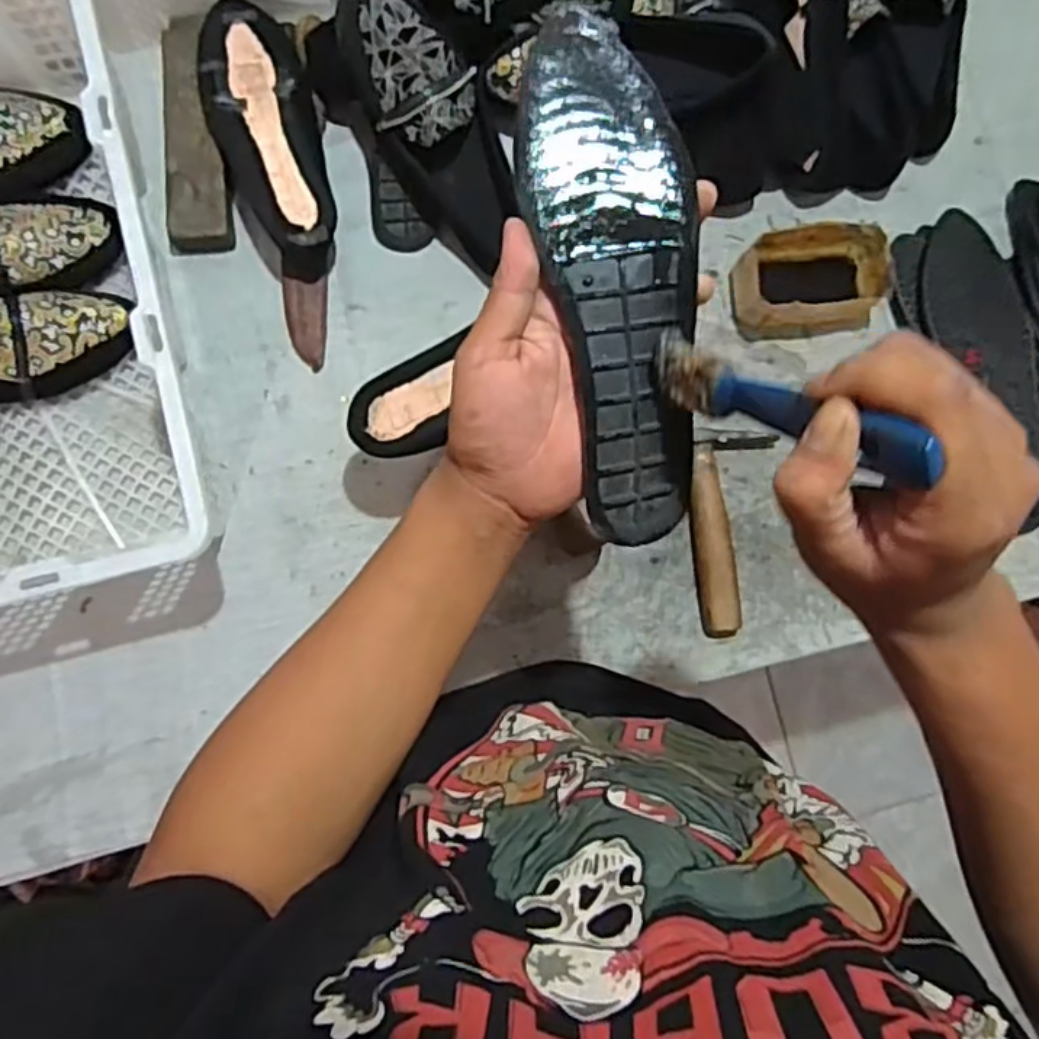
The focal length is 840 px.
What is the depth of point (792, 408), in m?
0.32
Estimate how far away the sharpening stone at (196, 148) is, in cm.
73.5
